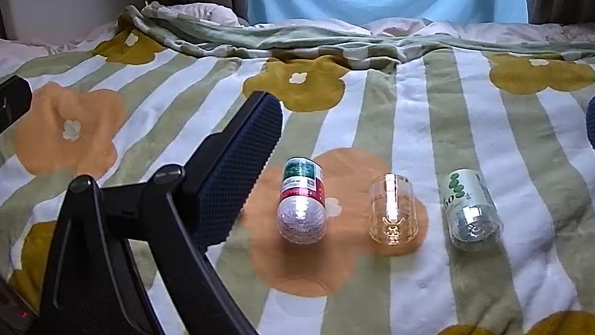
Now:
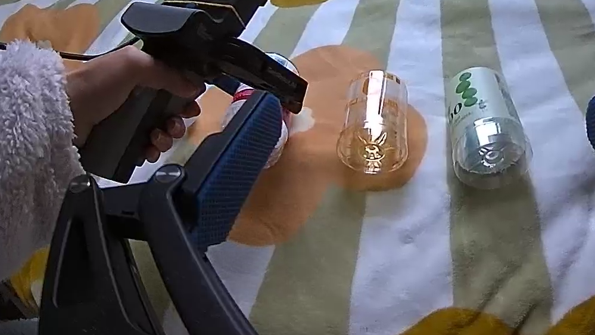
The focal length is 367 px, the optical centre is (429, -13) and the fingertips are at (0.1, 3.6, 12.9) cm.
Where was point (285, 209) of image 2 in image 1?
[330, 271]
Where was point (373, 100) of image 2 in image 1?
[390, 195]
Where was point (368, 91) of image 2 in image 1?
[387, 189]
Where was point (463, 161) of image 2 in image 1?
[456, 234]
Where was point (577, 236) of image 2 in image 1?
[537, 279]
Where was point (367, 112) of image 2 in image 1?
[387, 204]
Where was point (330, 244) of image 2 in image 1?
[369, 292]
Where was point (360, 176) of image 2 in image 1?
[384, 247]
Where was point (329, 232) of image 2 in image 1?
[366, 284]
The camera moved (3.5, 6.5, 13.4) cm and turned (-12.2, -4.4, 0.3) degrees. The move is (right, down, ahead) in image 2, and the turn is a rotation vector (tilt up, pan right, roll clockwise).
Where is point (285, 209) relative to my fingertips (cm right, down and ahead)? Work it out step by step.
Same point in image 1: (330, 271)
Lens distortion: large, but it mostly cancels out here
Without the rotation = (330, 271) rotated by (12.2, 4.4, -0.3) degrees = (371, 159)
Parallax in x = 371 - 285 = 86 px
Pixels from centre = 371 - 429 = -58 px
Depth = (focal length * move right - pixels from centre * move ahead) / parallax = (367 * 3.5 - (-58) * 13.4) / 86 = (1284.5 - (-777.2)) / 86 = 2061.7 / 86 = 24.0 cm
Right of the camera ≈ -11.6 cm
Down from the camera ≈ 17.9 cm
From the fingertips = (right, down, depth) - fingertips = (-11.6, 17.9, 24.0) - (0.1, 3.6, 12.9) = (-11.7, 14.3, 11.1) cm
Between the fingers? no
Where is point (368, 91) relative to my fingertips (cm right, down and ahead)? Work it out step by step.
Same point in image 1: (387, 189)
Lens distortion: too large to triangulate
Depth ≈ 31.4 cm
Right of the camera ≈ -5.4 cm
Down from the camera ≈ 9.3 cm
From the fingertips = (right, down, depth) - fingertips = (-5.4, 9.3, 31.4) - (0.1, 3.6, 12.9) = (-5.5, 5.7, 18.5) cm
Between the fingers? no
